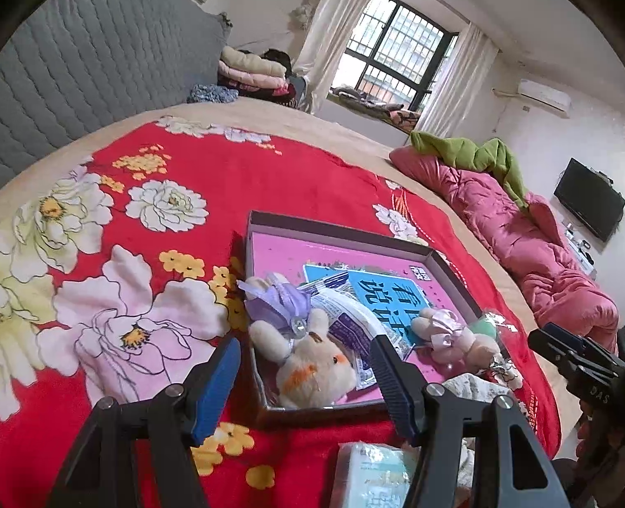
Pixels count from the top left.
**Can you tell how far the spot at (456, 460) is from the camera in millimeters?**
I'd estimate 40 mm.

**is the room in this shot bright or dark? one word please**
bright

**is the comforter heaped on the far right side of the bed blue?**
no, it's pink

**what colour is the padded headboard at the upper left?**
the headboard is grey.

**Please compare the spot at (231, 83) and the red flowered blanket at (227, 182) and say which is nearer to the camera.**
The red flowered blanket at (227, 182), by the look of it.

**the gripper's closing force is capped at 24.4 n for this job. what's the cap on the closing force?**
24.4 n

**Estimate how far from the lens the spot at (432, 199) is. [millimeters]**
About 896 mm from the camera.

